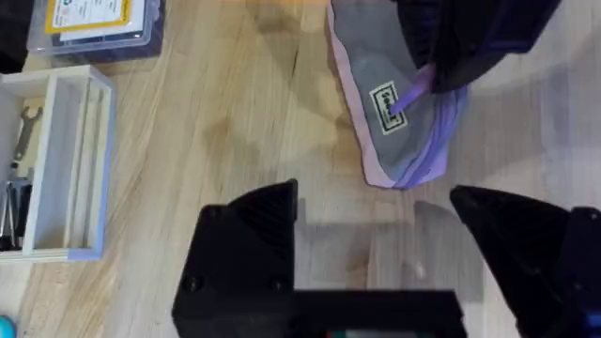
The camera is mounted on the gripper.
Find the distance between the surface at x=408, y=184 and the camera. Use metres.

0.281 m.

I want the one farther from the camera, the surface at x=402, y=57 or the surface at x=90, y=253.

The surface at x=90, y=253.

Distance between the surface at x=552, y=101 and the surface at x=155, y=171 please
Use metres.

0.376 m.

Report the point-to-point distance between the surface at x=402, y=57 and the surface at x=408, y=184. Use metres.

0.100 m.

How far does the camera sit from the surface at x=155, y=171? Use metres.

0.341 m.

